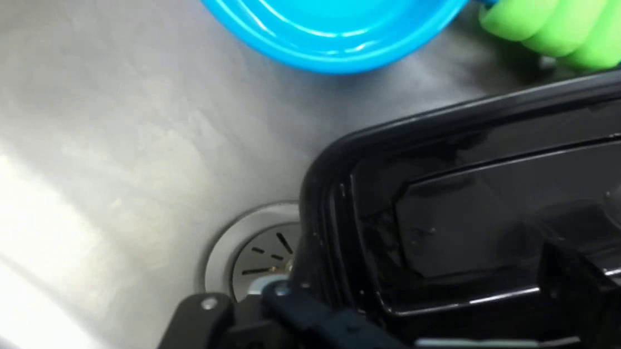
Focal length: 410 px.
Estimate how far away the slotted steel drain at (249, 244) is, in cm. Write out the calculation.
Actual size ≈ 3.7 cm
Edge pixels: (237, 220), (265, 276)
Apparent size = √((265 − 237)² + (276 − 220)²) = 63 px
Distance from the camera = focal length × actual size ÷ apparent size = 410 × 3.7 ÷ 63 = 24.1 cm
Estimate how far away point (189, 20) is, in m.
0.188
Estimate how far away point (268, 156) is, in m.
0.212
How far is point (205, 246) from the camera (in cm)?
22.9
